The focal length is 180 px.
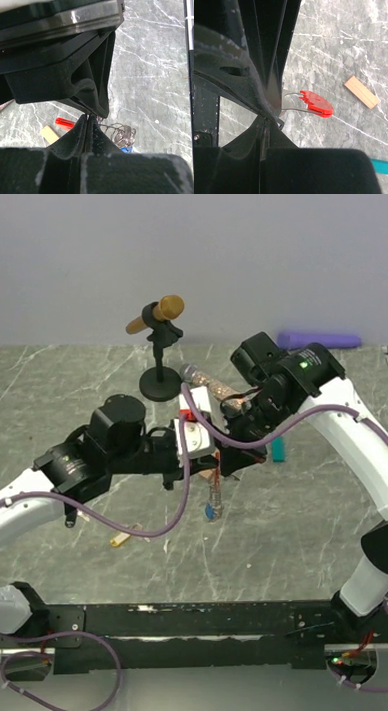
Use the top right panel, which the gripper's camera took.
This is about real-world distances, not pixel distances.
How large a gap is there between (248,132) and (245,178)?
4.7 cm

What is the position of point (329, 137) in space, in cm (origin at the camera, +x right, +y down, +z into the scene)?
(8.5, 9.1, 40.6)

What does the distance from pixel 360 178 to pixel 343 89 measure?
0.367m

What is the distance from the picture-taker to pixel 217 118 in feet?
1.354

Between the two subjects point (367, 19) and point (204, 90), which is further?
point (204, 90)

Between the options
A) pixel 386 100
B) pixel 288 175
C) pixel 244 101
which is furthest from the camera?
pixel 386 100

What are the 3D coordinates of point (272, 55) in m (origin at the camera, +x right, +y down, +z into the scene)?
(-0.009, -0.021, 0.087)

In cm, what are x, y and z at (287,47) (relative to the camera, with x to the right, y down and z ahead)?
(-0.2, -3.0, 10.7)

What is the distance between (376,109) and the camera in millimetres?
388

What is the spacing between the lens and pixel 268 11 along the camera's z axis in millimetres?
77

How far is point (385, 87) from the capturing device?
1.242ft

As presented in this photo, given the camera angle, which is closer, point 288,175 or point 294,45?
point 288,175

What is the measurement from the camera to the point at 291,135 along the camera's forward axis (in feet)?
1.346

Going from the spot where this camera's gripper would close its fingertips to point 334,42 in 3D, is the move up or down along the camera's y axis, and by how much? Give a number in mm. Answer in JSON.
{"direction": "up", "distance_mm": 129}

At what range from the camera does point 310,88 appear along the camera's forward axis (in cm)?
38.8

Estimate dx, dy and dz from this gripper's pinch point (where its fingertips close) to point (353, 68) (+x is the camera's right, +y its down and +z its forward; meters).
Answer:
(0.148, -0.077, 0.227)

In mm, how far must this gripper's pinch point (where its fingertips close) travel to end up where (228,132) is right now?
310

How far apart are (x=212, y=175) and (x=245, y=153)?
0.036 metres

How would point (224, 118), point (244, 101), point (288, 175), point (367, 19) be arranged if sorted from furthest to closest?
1. point (224, 118)
2. point (367, 19)
3. point (244, 101)
4. point (288, 175)

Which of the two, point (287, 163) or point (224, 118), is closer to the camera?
point (287, 163)

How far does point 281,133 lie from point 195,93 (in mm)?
377

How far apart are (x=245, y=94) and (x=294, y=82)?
311 millimetres

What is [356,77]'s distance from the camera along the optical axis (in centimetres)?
37.8

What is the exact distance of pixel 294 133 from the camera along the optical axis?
16.12 inches

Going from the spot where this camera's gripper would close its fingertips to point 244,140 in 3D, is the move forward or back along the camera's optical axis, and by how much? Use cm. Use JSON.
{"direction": "back", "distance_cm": 6.2}

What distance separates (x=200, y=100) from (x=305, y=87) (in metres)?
0.252

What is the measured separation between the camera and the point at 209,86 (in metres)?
0.073
